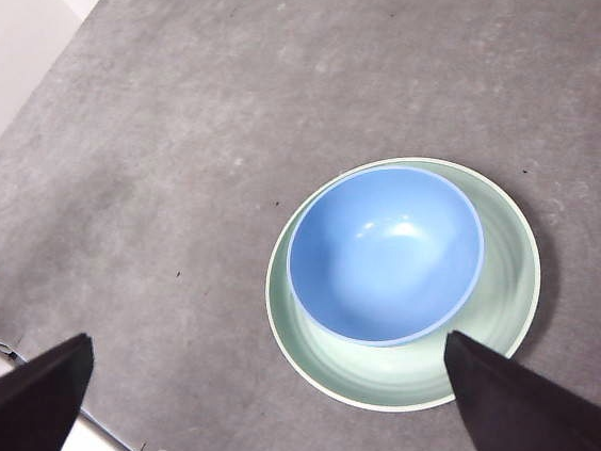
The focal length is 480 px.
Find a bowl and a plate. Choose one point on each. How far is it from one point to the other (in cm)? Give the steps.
Bowl: pixel (385, 253), depth ≈ 38.8 cm
Plate: pixel (510, 299), depth ≈ 33.2 cm
Offset across the image ≈ 7.8 cm
Depth offset = 38.8 − 33.2 = 5.6 cm
Straight-line distance = √(offset across the image² + depth offset²) = √(7.8² + 5.6²) = 9.6 cm
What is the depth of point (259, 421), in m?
0.375
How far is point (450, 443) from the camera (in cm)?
31.4
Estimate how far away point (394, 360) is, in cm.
34.5
